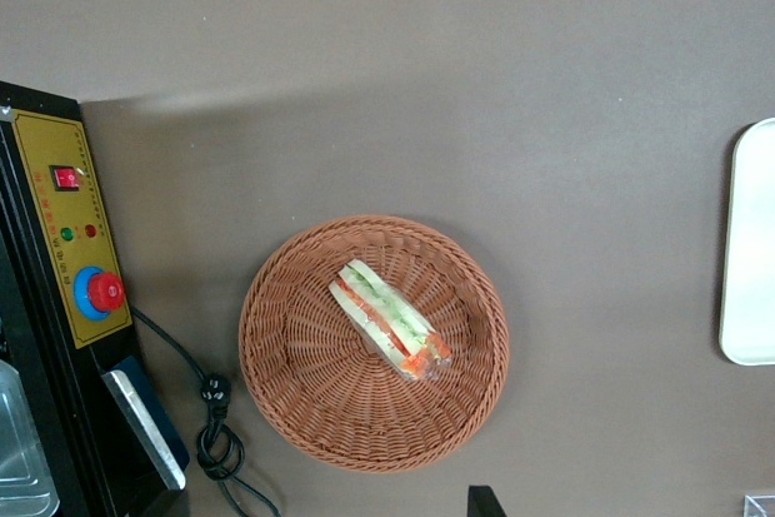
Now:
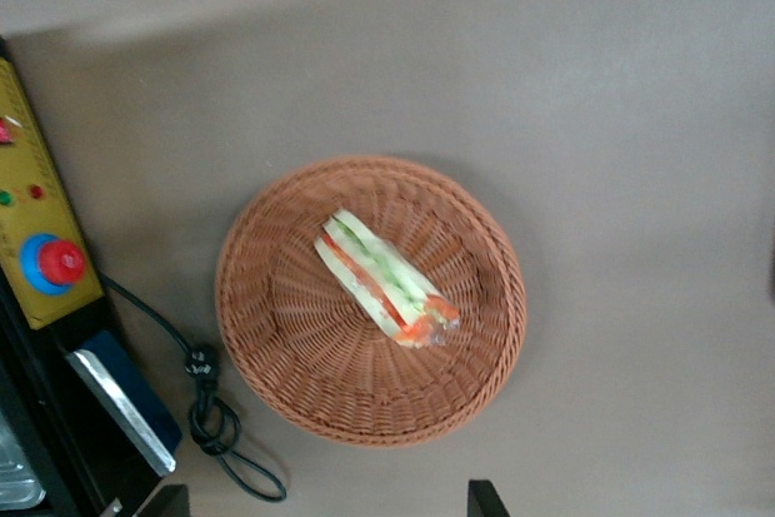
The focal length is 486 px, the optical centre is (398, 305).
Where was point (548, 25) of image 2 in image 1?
[529, 122]
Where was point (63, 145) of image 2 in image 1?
[115, 193]
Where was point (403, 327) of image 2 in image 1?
[407, 357]
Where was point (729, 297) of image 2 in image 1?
[678, 347]
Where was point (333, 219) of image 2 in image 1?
[346, 267]
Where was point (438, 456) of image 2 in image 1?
[426, 486]
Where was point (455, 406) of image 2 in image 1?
[445, 435]
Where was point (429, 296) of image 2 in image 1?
[430, 331]
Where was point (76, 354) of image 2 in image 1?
[111, 373]
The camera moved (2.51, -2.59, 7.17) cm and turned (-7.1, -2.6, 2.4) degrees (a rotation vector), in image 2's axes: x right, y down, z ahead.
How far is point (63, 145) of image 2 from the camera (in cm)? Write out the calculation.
In image 1: (115, 193)
Lens distortion: small
Without the rotation = (115, 193) rotated by (7.1, 2.6, -2.4) degrees = (129, 143)
Parallax in x = 129 - 63 = 66 px
Pixels from centre = 129 - 398 = -269 px
Depth = (focal length × move right - pixels from centre × move ahead) / parallax = (486 × 2.51 - (-269) × 7.17) / 66 = (1219.86 - (-1928.73)) / 66 = 3148.59 / 66 = 47.7 cm
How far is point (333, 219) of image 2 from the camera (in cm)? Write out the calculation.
In image 1: (346, 267)
Lens distortion: small
Without the rotation = (346, 267) rotated by (7.1, 2.6, -2.4) degrees = (365, 208)
Parallax in x = 365 - 333 = 32 px
Pixels from centre = 365 - 398 = -33 px
Depth = (focal length × move right - pixels from centre × move ahead) / parallax = (486 × 2.51 - (-33) × 7.17) / 32 = (1219.86 - (-236.61)) / 32 = 1456.47 / 32 = 45.5 cm
